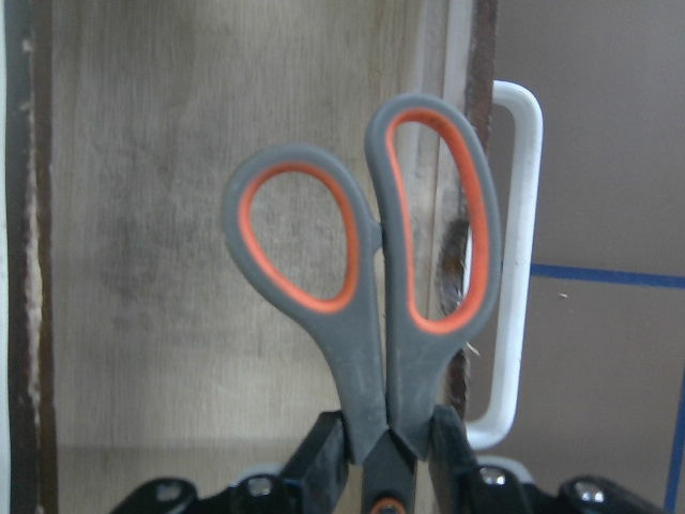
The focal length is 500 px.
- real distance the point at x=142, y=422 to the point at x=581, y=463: 335 millimeters
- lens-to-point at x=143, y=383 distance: 244 millimeters
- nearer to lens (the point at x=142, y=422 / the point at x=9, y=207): The point at x=9, y=207
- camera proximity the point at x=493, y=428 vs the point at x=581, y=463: The point at x=493, y=428
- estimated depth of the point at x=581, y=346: 385 millimeters
